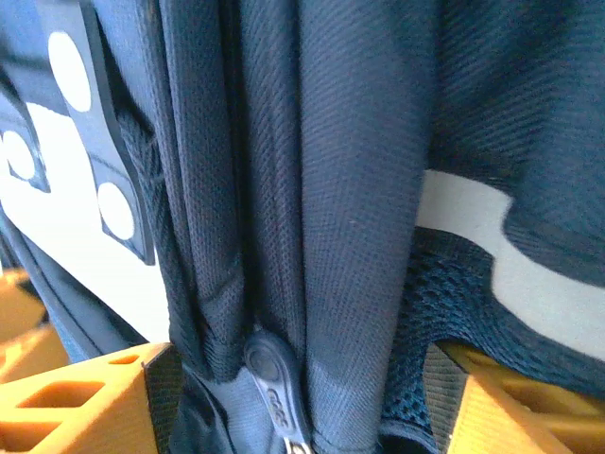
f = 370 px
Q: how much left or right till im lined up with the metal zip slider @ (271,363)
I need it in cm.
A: left by 0.8 centimetres
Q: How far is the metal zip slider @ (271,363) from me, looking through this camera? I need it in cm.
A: 8.5 centimetres
